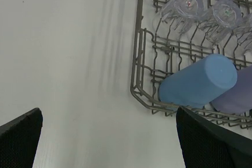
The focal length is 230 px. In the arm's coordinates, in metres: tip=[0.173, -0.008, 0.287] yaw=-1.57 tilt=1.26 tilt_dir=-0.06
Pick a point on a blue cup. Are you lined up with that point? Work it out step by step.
Blue cup: at (198, 81)
Spot straight below the gripper: (77, 150)
Offset right in the image ≈ 0.174 m
Offset up in the image ≈ 0.096 m
Image right, in the arm's axes = (cos(yaw), sin(yaw)) = (cos(-1.57), sin(-1.57)) = (0.001, -1.000)
Image up, in the arm's axes = (-sin(yaw), cos(yaw)) = (1.000, 0.001)
Move = offset right × image right + offset up × image up = 0.174 × (0.001, -1.000) + 0.096 × (1.000, 0.001) = (0.096, -0.174) m
Goal = tip + move = (0.173, -0.008) + (0.096, -0.174) = (0.269, -0.182) m
Length of the move = √(0.096² + (-0.174)²) = 0.199 m
Lined up (within 0.02 m)? 0.199 ≥ 0.02, so no
